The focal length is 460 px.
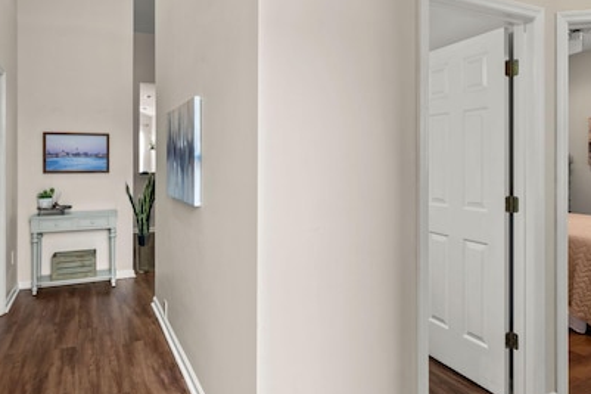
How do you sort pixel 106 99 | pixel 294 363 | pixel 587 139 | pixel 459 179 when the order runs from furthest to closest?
pixel 587 139, pixel 106 99, pixel 459 179, pixel 294 363

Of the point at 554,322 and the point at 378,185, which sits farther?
the point at 554,322

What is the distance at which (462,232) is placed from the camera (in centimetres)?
275

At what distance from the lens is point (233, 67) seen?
1.83 meters

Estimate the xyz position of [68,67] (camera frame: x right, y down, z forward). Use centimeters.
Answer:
(-238, -137, 475)

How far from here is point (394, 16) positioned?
1.83 metres

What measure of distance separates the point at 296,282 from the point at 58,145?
13.3ft

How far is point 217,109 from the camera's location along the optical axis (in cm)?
205

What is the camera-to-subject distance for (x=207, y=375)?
2368mm

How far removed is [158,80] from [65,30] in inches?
70.9

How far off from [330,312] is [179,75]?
1.87 meters

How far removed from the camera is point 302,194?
1688 mm

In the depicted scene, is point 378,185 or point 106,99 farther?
point 106,99

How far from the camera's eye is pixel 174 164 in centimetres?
286

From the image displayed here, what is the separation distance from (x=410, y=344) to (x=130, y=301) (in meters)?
3.12

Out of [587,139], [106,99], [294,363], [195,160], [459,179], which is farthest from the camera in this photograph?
[587,139]

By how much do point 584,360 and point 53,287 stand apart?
15.6ft

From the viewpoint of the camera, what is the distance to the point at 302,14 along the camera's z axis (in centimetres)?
162

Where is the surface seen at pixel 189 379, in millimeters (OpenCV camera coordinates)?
(-603, 1030, 2706)

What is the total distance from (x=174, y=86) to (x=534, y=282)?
2.44 meters

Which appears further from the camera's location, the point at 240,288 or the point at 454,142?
the point at 454,142

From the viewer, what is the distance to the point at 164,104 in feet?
11.3

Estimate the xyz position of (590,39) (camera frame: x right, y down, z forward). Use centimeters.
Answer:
(356, -191, 535)
